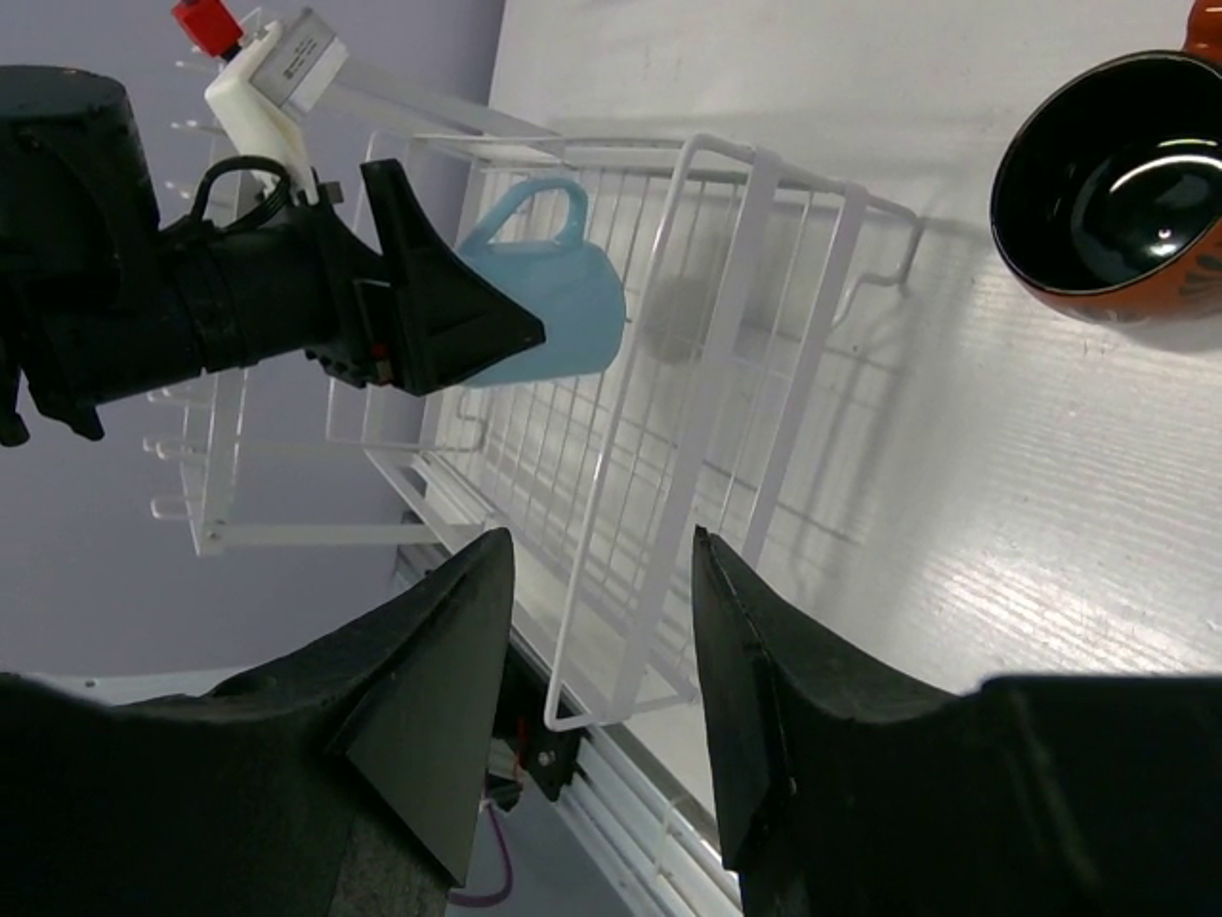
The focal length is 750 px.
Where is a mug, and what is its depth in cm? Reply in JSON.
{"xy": [1104, 211], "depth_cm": 26.4}
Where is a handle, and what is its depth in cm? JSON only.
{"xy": [569, 237], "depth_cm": 43.0}
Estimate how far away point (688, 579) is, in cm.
46.6
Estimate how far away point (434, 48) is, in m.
0.73
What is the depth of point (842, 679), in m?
0.07
